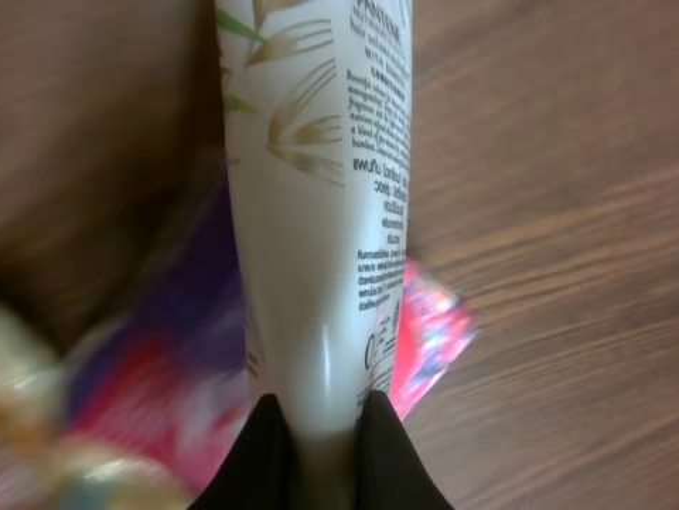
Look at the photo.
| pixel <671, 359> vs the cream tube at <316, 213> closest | the cream tube at <316, 213> |
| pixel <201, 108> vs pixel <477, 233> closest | pixel <201, 108> |
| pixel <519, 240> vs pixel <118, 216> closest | pixel <118, 216> |
